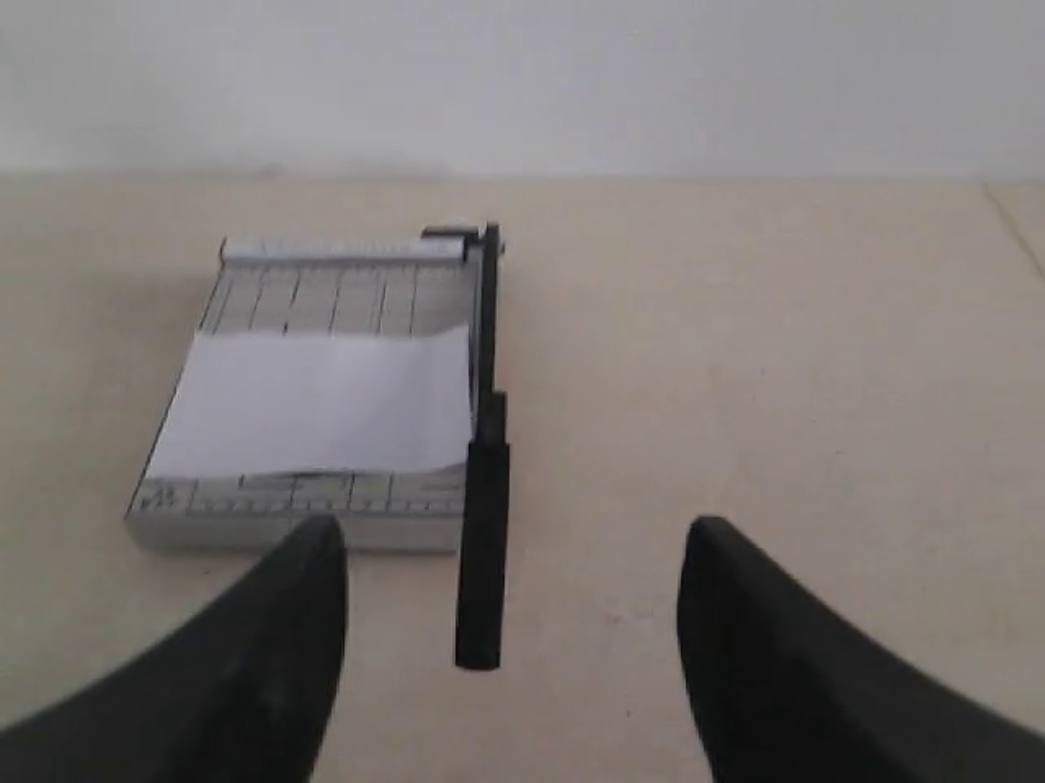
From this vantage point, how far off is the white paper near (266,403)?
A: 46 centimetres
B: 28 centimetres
A: 46 centimetres

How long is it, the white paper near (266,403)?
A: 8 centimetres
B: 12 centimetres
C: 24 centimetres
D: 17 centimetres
D: 17 centimetres

